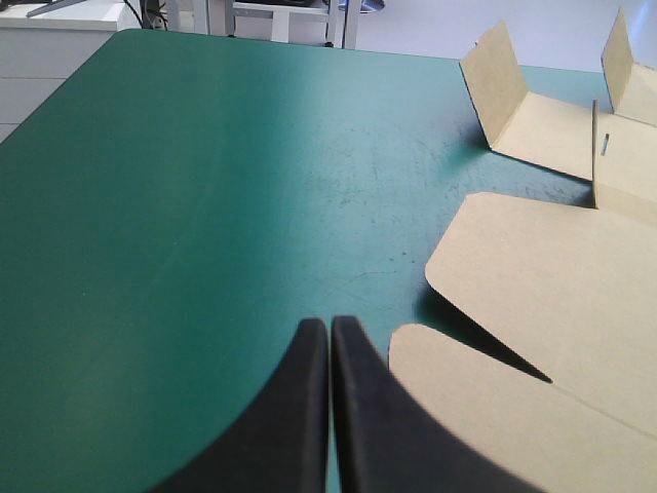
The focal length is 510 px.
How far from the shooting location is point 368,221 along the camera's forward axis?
43.6 cm

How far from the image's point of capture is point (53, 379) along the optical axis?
30.3cm

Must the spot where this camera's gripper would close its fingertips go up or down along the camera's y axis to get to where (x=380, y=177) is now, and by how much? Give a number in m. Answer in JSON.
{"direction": "up", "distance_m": 0.074}

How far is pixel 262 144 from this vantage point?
519 mm

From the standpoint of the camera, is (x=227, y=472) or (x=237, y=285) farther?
(x=237, y=285)

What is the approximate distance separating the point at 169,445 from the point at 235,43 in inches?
22.57

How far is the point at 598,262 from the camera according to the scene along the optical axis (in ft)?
1.373

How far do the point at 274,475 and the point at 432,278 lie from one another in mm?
340

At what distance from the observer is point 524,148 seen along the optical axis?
0.549 m

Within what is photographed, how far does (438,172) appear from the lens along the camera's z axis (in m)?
0.502

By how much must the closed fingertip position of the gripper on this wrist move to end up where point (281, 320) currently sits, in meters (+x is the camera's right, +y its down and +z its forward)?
(-0.031, 0.037, 0.228)

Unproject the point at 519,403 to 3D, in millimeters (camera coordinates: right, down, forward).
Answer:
(120, 112, 314)

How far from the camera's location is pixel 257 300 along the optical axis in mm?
360

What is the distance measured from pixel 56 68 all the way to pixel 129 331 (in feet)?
3.152

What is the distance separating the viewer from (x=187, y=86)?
0.605 meters

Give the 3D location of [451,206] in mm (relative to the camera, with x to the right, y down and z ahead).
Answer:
(115, -13, 461)

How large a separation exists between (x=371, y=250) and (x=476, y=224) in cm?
10.4

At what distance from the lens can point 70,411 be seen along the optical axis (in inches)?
11.38

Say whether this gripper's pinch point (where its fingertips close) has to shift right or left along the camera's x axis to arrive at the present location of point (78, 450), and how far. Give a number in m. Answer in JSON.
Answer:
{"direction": "left", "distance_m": 0.132}

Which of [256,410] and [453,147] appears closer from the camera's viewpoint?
[256,410]

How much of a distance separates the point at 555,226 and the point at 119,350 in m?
0.364

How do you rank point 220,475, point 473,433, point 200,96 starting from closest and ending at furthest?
point 220,475, point 473,433, point 200,96

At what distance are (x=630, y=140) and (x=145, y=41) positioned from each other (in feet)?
2.039

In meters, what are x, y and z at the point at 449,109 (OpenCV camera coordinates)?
(0.149, -0.134, 0.609)

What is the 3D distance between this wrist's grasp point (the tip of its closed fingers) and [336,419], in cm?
1.9

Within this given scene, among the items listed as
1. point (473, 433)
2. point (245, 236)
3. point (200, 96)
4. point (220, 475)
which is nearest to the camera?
point (220, 475)

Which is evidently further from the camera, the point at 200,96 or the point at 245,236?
the point at 200,96
